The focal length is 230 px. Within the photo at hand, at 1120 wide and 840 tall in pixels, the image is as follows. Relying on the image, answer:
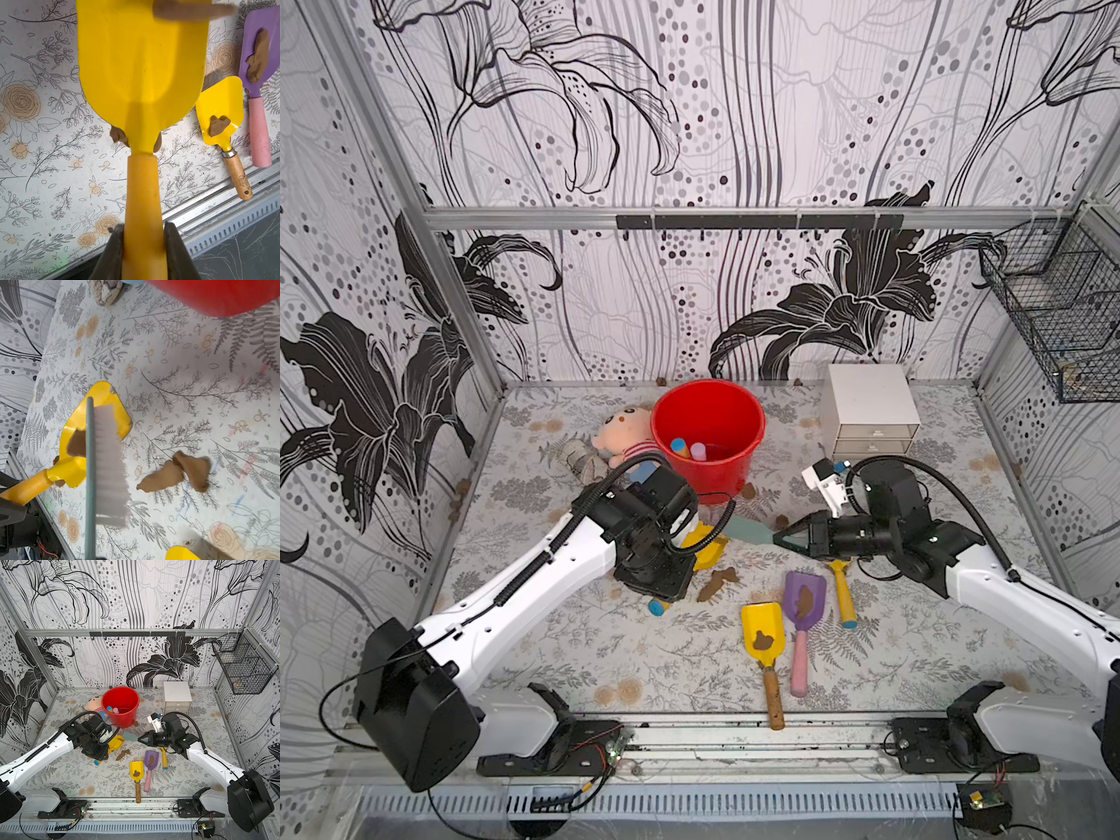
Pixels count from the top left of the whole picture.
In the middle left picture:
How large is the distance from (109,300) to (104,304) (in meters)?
0.011

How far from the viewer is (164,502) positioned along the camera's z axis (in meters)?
0.281

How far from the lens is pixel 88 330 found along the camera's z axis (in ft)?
1.513

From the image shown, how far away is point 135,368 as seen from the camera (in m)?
0.353

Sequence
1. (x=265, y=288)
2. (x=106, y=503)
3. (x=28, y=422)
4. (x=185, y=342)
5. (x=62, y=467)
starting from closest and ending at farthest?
(x=106, y=503) → (x=62, y=467) → (x=265, y=288) → (x=185, y=342) → (x=28, y=422)

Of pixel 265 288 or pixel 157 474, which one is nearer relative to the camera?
pixel 265 288

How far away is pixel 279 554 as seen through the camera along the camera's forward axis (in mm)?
205

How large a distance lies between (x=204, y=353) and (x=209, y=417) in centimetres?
6.8

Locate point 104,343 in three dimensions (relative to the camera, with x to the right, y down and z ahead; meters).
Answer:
(-0.066, -0.124, 0.417)

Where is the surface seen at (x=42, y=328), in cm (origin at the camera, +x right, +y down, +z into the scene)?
(-28.5, -24.7, 64.9)

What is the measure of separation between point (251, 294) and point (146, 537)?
10.04 inches

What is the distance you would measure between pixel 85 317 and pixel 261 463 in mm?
402

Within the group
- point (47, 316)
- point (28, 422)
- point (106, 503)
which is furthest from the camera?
point (47, 316)

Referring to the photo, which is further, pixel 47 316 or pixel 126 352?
pixel 47 316

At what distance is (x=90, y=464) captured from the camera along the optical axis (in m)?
0.111

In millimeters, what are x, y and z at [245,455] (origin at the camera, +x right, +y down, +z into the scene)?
(91, 31, 237)

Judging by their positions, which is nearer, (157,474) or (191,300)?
(191,300)

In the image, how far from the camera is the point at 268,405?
0.233 m

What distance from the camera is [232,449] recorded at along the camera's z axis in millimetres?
245

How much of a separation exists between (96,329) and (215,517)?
1.155 ft

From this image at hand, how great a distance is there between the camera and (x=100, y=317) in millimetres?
440

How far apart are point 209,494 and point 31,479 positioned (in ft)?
0.586

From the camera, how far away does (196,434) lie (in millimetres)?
271
